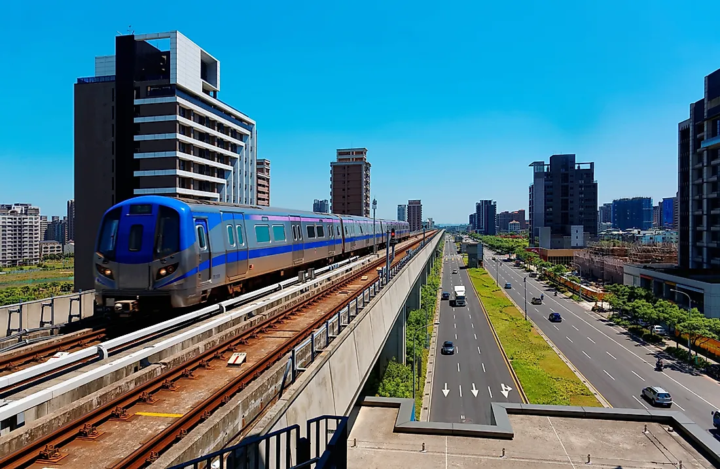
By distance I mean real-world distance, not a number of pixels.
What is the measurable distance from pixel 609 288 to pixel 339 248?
39.7m

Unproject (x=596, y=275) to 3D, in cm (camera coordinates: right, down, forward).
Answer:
(4068, 709, 7575)

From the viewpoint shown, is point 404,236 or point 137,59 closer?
point 137,59

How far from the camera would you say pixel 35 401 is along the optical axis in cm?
576

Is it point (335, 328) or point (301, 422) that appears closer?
point (301, 422)

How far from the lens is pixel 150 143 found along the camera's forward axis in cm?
4356

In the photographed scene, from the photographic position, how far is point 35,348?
9836mm

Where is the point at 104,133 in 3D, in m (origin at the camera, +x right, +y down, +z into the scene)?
(-26.23, -10.35, 45.22)

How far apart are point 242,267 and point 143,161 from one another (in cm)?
3525

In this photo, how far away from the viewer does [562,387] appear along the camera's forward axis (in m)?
28.1

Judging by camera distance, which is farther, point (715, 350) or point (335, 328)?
point (715, 350)

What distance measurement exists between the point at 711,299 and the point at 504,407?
1380 inches

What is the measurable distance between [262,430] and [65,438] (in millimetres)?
2454

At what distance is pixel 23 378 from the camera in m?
6.38

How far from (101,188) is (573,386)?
45853 mm

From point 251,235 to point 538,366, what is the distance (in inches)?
1034

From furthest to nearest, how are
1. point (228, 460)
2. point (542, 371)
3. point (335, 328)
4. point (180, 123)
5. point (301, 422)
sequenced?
point (180, 123), point (542, 371), point (335, 328), point (301, 422), point (228, 460)

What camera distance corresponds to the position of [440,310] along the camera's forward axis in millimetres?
55656

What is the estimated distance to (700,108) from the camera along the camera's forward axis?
158 feet

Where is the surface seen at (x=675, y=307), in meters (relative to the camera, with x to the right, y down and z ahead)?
(27.13, 6.24, 37.84)

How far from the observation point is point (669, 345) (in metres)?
37.9

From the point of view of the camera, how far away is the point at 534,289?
2795 inches

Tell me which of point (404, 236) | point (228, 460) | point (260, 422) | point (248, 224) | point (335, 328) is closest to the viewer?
point (228, 460)
